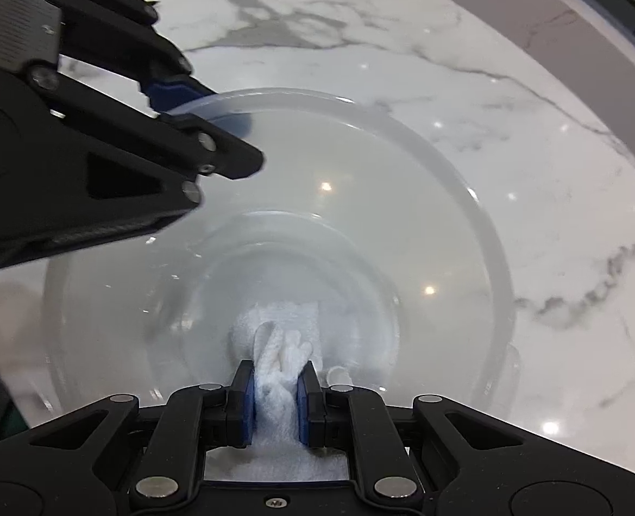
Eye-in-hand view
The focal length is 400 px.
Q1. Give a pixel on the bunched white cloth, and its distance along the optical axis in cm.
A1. (280, 337), 13.2 cm

